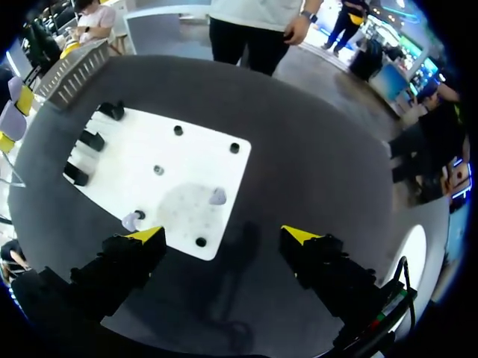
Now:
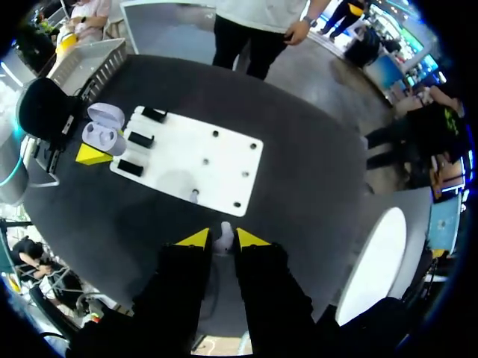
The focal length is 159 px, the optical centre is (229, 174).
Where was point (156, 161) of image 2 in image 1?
[103, 167]
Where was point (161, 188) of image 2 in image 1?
[104, 203]
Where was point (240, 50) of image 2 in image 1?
[238, 58]
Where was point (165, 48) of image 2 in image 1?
hidden
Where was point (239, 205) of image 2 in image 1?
[204, 243]
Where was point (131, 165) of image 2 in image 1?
[76, 170]
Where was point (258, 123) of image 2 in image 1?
[245, 117]
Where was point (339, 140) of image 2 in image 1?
[359, 144]
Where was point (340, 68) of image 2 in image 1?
[345, 82]
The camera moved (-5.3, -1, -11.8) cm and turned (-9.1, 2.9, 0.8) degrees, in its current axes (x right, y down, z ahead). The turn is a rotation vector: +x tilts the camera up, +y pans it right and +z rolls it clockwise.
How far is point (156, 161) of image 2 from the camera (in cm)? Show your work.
In image 1: (103, 167)
Lens distortion: too large to triangulate
Depth by eye ~ 28.6 cm
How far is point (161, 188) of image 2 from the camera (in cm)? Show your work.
In image 1: (104, 203)
Lens distortion: too large to triangulate
Depth by eye ~ 28.0 cm
